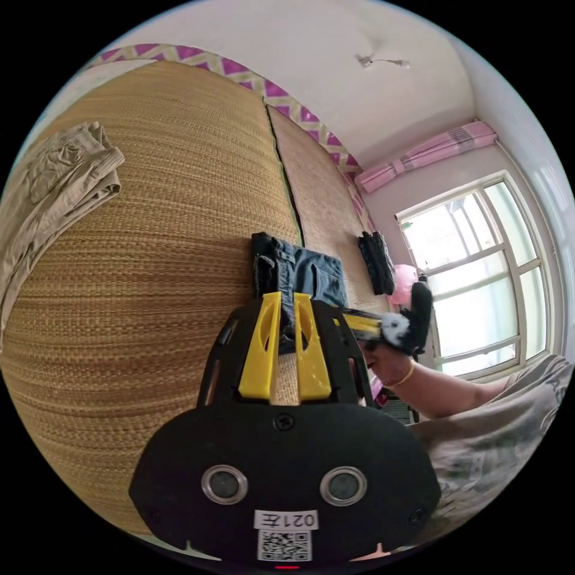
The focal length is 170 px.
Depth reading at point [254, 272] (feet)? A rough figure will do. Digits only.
1
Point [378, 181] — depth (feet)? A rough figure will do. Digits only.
5
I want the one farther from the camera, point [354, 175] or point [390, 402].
point [354, 175]
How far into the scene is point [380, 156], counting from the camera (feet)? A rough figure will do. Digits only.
5
